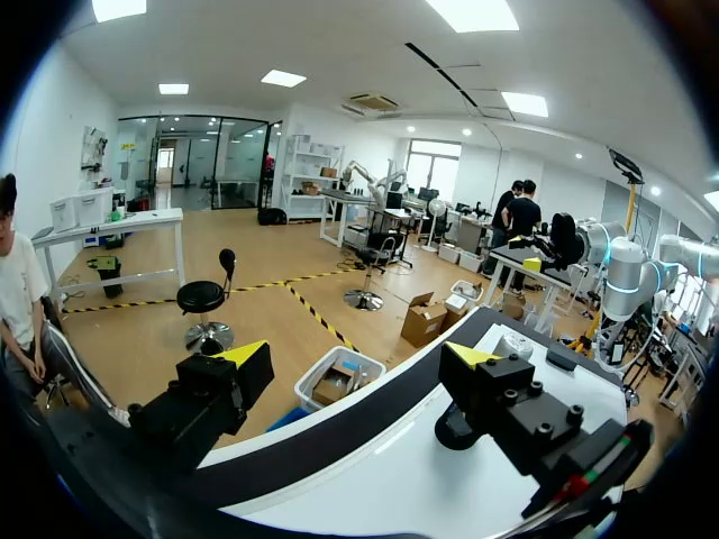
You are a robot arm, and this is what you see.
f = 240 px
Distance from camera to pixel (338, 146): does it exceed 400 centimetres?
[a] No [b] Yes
b
